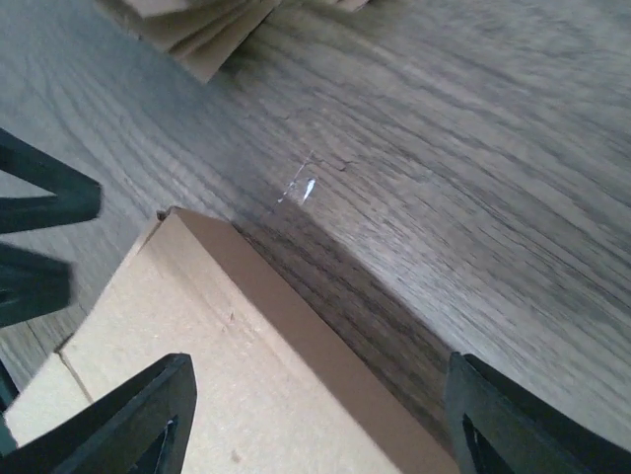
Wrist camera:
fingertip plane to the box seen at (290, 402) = 2.9 centimetres
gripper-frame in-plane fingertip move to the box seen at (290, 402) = 1.0 centimetres left, 4.2 centimetres down
